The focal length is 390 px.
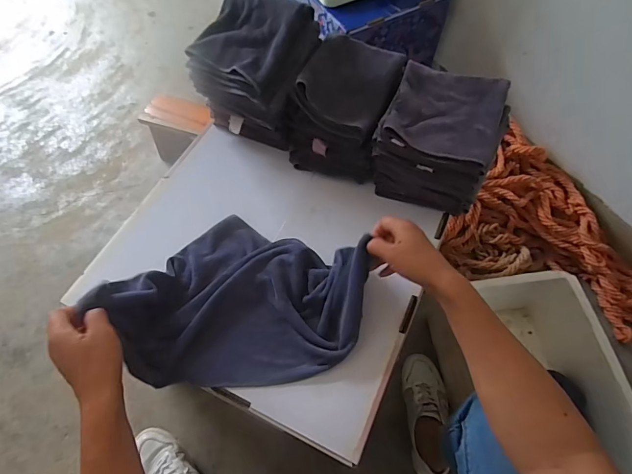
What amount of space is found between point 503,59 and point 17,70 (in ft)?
5.921

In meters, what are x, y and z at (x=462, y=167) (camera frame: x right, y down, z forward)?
(0.209, -0.100, 0.554)

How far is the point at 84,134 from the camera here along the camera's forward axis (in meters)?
1.350

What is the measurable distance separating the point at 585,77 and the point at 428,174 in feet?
2.534

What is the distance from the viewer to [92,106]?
1434 mm

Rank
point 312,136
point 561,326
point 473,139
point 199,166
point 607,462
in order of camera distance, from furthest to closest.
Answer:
point 561,326 → point 199,166 → point 312,136 → point 473,139 → point 607,462

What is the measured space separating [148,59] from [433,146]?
1447mm

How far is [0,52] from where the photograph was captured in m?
1.633

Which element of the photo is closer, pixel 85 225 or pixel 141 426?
pixel 141 426

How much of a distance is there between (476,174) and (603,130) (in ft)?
2.631

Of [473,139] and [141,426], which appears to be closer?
[473,139]

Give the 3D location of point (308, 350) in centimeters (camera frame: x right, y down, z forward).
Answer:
(-1.1, 15.8, 53.8)

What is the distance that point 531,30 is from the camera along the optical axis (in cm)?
100.9

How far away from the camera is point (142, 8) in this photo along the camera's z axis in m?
1.803

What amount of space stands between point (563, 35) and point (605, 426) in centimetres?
89.3

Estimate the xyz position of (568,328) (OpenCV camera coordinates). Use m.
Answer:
(0.539, 0.195, 0.828)

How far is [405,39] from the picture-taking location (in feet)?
3.646

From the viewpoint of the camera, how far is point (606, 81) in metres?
0.984

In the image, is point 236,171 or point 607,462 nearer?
point 607,462

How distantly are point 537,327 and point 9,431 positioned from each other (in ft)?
4.038

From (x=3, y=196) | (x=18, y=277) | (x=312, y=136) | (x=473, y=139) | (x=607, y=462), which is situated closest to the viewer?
(x=607, y=462)

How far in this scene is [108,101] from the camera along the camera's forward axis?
1447 millimetres

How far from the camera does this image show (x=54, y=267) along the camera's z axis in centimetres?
109.0
